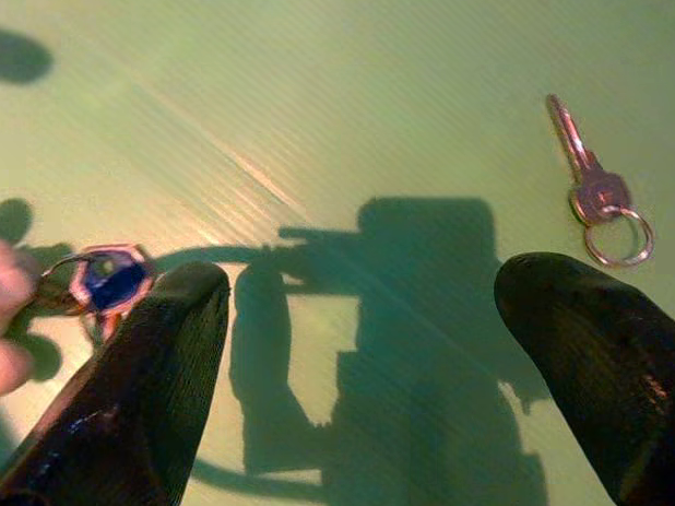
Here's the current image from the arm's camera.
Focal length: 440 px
Need depth of point (x=201, y=304) from the camera.
[A] 40 millimeters [B] 78 millimeters [C] 308 millimeters [D] 155 millimeters
B
Does point (x=352, y=33) or point (x=264, y=474) sit farther from the camera?
[A] point (x=352, y=33) [B] point (x=264, y=474)
A
Report the depth value at point (x=512, y=199).
[A] 141 millimeters [B] 244 millimeters [C] 82 millimeters [D] 421 millimeters
A
distance point (x=512, y=199) and point (x=260, y=341)
[A] 23 millimeters [B] 36 millimeters [C] 57 millimeters [D] 90 millimeters
D
Need depth of point (x=287, y=320) from the camera.
[A] 230 millimeters [B] 74 millimeters [C] 131 millimeters [D] 42 millimeters
C
